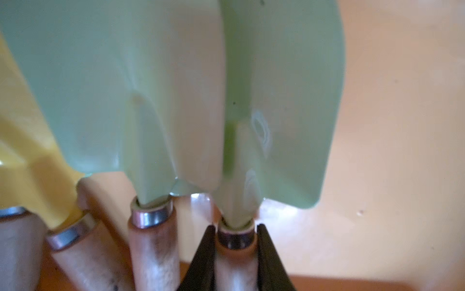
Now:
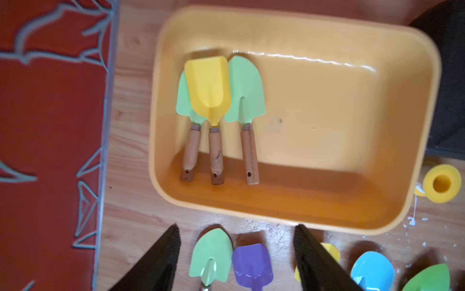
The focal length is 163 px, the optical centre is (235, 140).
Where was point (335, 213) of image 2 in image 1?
out of view
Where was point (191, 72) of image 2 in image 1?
out of view
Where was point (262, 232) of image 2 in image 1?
out of view
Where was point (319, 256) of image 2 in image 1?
on the gripper
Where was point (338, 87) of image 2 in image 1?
out of view
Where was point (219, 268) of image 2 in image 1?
out of view
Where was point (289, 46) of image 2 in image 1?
out of view
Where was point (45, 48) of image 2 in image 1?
out of view
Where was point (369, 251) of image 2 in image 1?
out of view
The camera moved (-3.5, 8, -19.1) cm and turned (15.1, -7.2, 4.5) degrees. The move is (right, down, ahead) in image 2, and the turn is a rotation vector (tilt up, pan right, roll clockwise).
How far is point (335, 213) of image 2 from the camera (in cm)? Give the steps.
Same point in image 1: out of view, so can't triangulate
Depth by eye ≈ 24.5 cm
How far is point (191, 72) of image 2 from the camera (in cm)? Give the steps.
Same point in image 1: out of view, so can't triangulate
Depth by eye ≈ 24.7 cm
